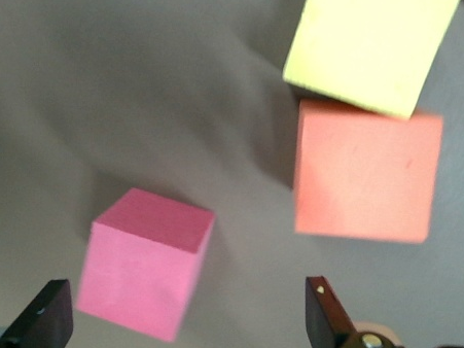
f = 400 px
If the aim is to nudge the lilac-pink block @ (147, 246) so it ends up further from the orange block @ (364, 164), should the gripper contact the lilac-pink block @ (147, 246) on its right or left side from the camera's perspective?
Answer:
Right
Camera's-eye view: which sideways move, left or right, would risk hitting the orange block @ (364, 164)?
Answer:
Right
If a vertical line is drawn on the image halfway between the lilac-pink block @ (147, 246) and the cube @ (376, 14), is the cube @ (376, 14) to its left or right?
Answer:
Right
If I push the cube @ (376, 14) from its left side, will it move away from the centre or toward the centre of the photo?
Answer:
Away from the centre
